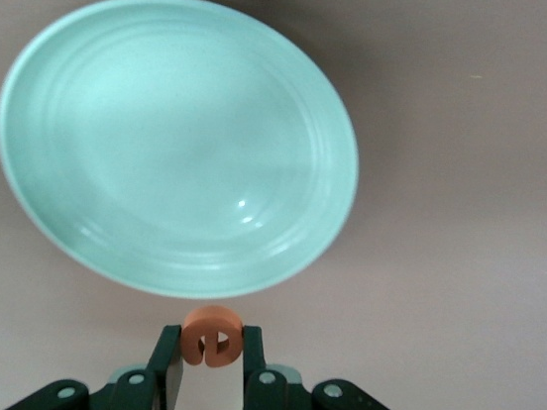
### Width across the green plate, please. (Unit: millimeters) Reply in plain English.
The true width of the green plate is 192 millimetres.

